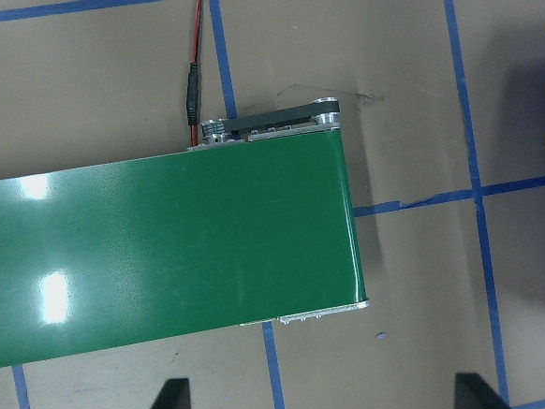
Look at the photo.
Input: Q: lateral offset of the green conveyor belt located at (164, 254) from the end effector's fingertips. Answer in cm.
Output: 11 left
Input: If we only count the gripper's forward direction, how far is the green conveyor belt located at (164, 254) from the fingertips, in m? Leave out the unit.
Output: 0.20
